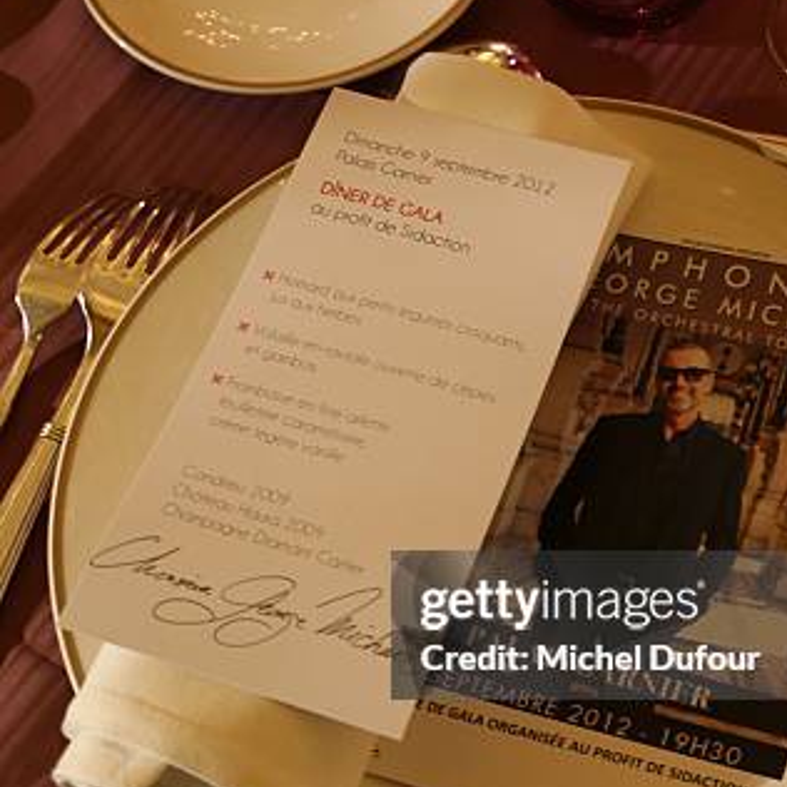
how long is the menu card at column 352, row 404 actually, not in the image
(A) 406mm
(B) 194mm
Answer: (B) 194mm
I'm about to grab the menu card at column 352, row 404. How wide is it?
(A) 52mm
(B) 201mm
(C) 102mm
Answer: (C) 102mm
What's the camera's distance to the menu card at column 352, row 404?
(A) 743mm
(B) 1305mm
Answer: (A) 743mm
how far away is the white cloth napkin at column 225, row 728 from the camera in this shot
(A) 689mm
(B) 1014mm
(C) 2196mm
(D) 1492mm
Answer: (A) 689mm
